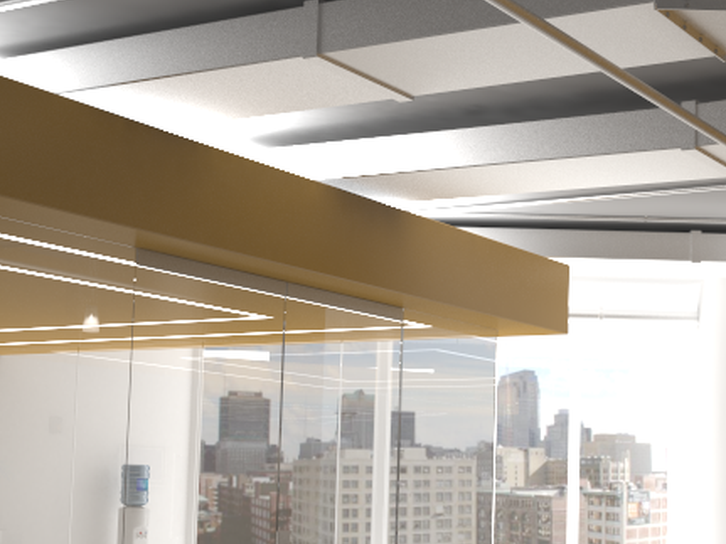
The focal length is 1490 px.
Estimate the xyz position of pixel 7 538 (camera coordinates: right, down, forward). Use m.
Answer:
(-2.19, 1.65, 9.34)

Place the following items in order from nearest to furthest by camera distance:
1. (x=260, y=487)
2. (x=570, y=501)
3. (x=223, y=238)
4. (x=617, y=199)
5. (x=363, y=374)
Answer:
(x=223, y=238) → (x=260, y=487) → (x=363, y=374) → (x=617, y=199) → (x=570, y=501)

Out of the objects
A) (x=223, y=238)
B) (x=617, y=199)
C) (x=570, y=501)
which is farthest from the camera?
(x=570, y=501)

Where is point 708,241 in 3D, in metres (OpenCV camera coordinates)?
(3.56, -0.32, 15.23)

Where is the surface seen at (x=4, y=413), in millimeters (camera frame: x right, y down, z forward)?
(-2210, 881, 9383)

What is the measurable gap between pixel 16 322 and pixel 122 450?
4.12ft

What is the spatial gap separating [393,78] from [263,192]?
7.04 ft

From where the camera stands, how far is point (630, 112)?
33.8 feet

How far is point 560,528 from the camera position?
71.1 feet

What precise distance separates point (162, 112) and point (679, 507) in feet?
41.6

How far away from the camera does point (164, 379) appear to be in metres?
10.6

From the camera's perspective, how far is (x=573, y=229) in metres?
15.4

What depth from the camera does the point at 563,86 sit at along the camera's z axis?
412 inches

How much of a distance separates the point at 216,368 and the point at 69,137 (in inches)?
96.8

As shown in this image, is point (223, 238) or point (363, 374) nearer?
point (223, 238)

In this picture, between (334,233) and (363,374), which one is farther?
(363,374)

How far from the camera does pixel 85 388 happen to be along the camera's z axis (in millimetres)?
9969

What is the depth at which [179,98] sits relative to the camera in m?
9.71

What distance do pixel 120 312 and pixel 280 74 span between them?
2225 millimetres

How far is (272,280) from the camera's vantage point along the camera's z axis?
11.7 metres

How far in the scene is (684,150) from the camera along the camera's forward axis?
395 inches

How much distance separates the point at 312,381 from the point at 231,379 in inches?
40.3
